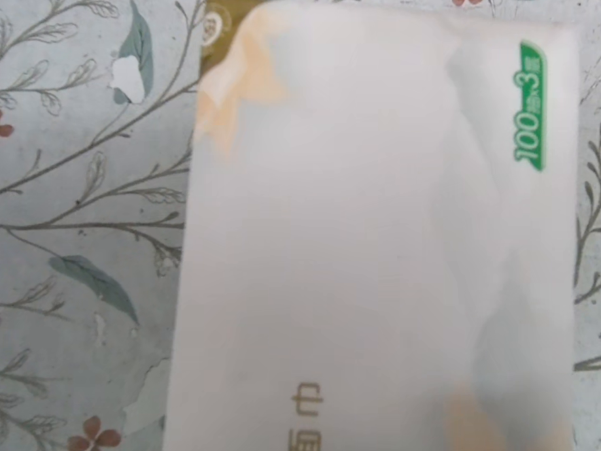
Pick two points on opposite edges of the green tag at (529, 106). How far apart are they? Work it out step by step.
True size ≈ 2.4 cm
Edge pixels: (529, 162), (530, 43)
Apparent size = √((530 − 529)² + (162 − 43)²) = 119 px
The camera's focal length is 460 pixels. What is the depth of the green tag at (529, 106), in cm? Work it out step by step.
Depth = focal length × true size ÷ apparent size = 460 × 2.4 ÷ 119 = 9.3 cm
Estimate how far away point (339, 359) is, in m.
0.09
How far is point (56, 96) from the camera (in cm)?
15.2
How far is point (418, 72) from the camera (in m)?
0.10
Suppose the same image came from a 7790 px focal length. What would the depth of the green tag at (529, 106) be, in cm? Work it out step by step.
Depth = focal length × true size ÷ apparent size = 7790 × 2.4 ÷ 119 = 157.1 cm
